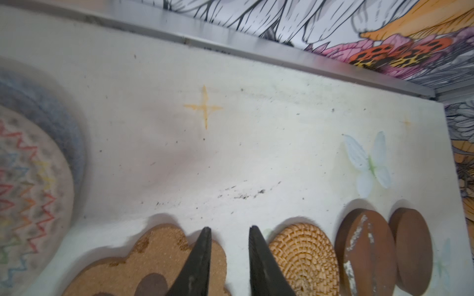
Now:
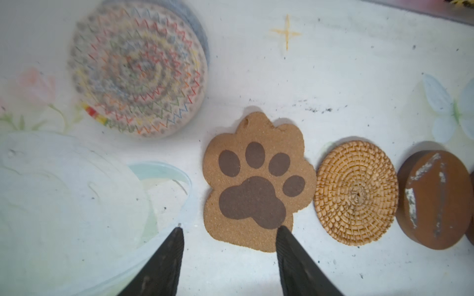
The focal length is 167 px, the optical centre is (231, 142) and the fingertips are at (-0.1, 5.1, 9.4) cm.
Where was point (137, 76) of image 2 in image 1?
out of view
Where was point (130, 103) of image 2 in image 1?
out of view
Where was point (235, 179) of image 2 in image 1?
out of view
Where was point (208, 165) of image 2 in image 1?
out of view
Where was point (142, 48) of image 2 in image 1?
out of view
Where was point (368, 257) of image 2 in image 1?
out of view
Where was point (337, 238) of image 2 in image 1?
out of view
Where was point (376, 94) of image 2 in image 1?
[306, 163]
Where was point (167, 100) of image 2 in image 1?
out of view
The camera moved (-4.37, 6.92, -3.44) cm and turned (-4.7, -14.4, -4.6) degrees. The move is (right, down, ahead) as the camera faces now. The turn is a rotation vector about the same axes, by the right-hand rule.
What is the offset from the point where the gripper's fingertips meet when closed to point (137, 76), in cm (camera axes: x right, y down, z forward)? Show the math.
Match in image 1: out of view, so can't triangulate
Depth by eye ≈ 14.0 cm
Right of the camera ≈ -7.9 cm
Down from the camera ≈ -5.2 cm
From the fingertips = (right, down, depth) - fingertips = (-7.9, -5.2, 14.0) - (-0.1, 5.1, 9.4) = (-7.8, -10.3, 4.6) cm
If I closed now, would that point be between the fingertips? no
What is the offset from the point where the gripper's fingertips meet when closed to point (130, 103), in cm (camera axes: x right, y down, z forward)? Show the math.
Match in image 1: out of view, so can't triangulate
Depth by eye ≈ 13.9 cm
Right of the camera ≈ -8.3 cm
Down from the camera ≈ -3.1 cm
From the fingertips = (right, down, depth) - fingertips = (-8.3, -3.1, 13.9) - (-0.1, 5.1, 9.4) = (-8.2, -8.2, 4.5) cm
If I closed now, would that point be between the fingertips? no
